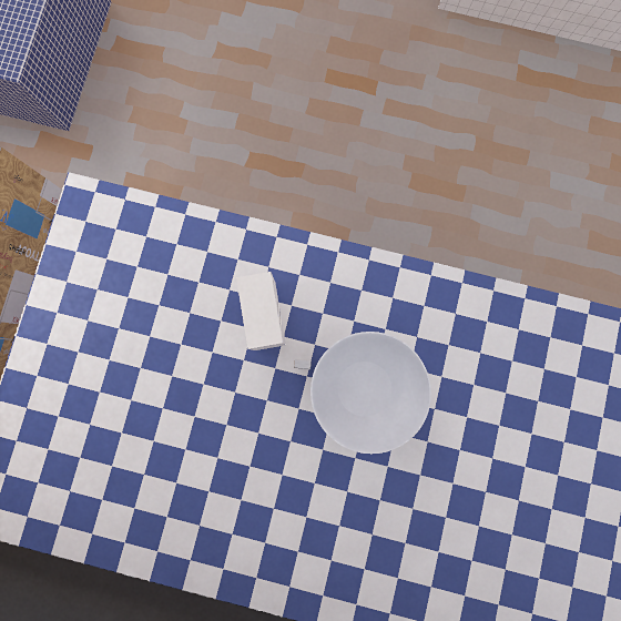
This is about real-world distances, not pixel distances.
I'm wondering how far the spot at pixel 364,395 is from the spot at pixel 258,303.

About 23.2 centimetres.

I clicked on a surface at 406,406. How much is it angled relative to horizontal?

About 48°.

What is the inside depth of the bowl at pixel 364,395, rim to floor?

About 7.6 centimetres.

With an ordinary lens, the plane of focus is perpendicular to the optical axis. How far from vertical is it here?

About 84°.

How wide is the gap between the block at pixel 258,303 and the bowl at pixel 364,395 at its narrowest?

About 5.9 centimetres.

